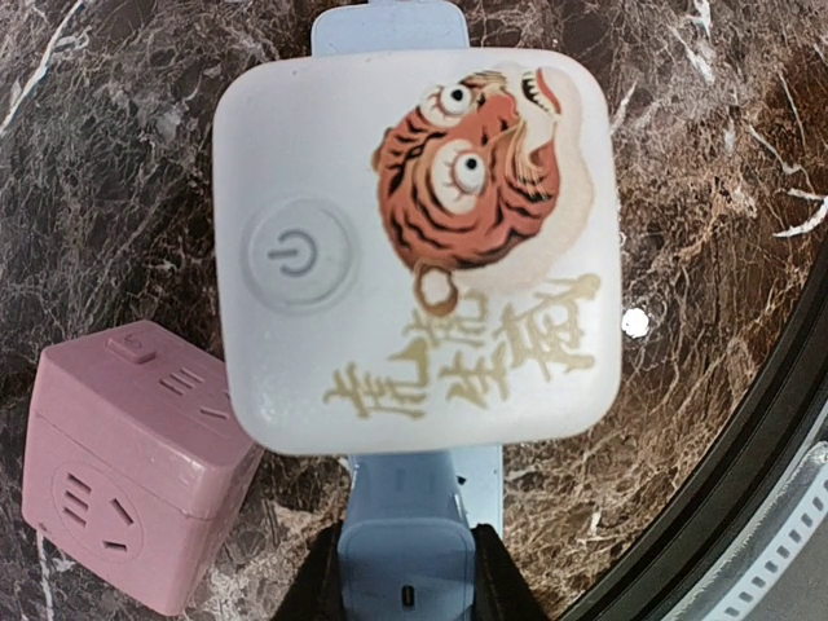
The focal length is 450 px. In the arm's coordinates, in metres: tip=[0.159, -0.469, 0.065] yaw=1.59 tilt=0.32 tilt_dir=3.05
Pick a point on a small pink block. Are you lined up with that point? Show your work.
Small pink block: at (142, 462)
Where the gripper would land: (413, 547)
Error right in the image ≈ -0.062 m
Error up in the image ≈ 0.021 m
Image right, in the arm's axes = (cos(yaw), sin(yaw)) = (cos(1.59), sin(1.59)) = (-0.019, 1.000)
Image up, in the arm's axes = (-sin(yaw), cos(yaw)) = (-1.000, -0.019)
Move = error right × image right + error up × image up = -0.062 × (-0.019, 1.000) + 0.021 × (-1.000, -0.019) = (-0.020, -0.062) m
Target = tip + move = (0.159, -0.469) + (-0.020, -0.062) = (0.139, -0.531) m
Distance to move = √((-0.020)² + (-0.062)²) = 0.065 m
Lined up (within 0.02 m)? 0.065 ≥ 0.02, so no
